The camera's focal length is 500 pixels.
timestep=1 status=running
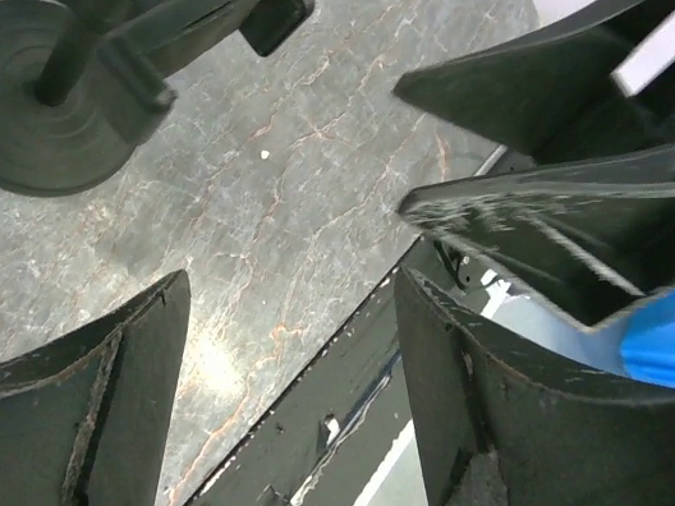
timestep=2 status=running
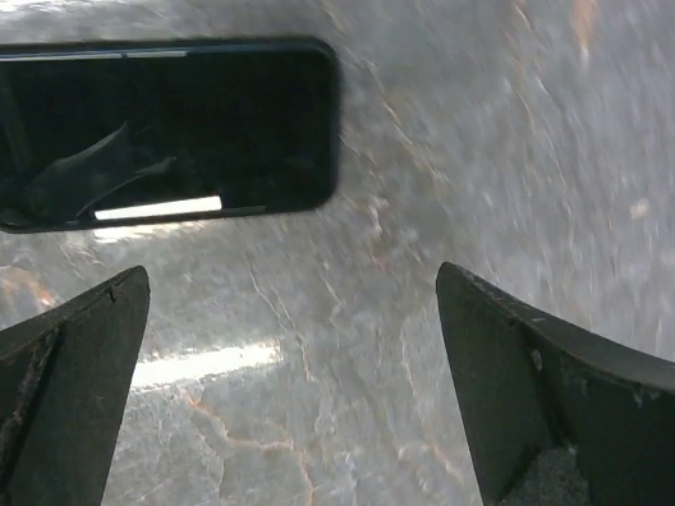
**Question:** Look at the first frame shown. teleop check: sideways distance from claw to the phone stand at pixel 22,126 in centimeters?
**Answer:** Close to 14.6 cm to the left.

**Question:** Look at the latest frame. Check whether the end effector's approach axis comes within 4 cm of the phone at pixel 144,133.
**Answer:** No

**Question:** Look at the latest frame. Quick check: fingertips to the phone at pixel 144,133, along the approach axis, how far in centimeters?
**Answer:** Looks like 7.6 cm.

